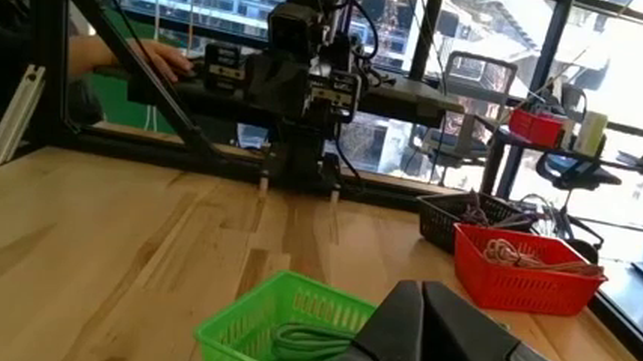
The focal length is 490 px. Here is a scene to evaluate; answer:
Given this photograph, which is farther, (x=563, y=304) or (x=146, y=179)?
(x=146, y=179)

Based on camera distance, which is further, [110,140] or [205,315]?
[110,140]

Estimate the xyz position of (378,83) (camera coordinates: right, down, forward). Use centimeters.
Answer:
(13.2, -21.8, 111.3)

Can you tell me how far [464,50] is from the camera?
11.495ft

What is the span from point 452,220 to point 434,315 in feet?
1.834

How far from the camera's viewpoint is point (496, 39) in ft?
11.413

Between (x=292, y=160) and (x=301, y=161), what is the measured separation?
0.046 ft

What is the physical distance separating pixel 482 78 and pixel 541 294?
3157mm

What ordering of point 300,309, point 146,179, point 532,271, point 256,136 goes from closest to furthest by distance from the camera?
point 300,309 → point 532,271 → point 146,179 → point 256,136

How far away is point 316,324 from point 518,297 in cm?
25.0

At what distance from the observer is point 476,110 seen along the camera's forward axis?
340.7 cm

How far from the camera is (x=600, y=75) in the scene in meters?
3.493

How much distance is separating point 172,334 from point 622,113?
4.044m

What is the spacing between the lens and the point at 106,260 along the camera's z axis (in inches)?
18.22

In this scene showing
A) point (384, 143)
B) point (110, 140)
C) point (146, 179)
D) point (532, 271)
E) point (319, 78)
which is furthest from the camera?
point (384, 143)

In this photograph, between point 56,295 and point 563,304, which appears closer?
point 56,295

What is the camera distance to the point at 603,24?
3.413 metres

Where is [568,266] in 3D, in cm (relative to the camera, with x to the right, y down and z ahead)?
(27.3, 9.5, 50.6)

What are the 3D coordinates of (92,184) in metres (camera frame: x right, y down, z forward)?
(-0.275, 0.006, 0.628)

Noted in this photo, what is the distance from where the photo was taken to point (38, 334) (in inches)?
13.89

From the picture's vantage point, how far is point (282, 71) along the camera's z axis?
549 mm

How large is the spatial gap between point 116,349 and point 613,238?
4032 mm

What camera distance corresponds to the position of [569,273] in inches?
19.52
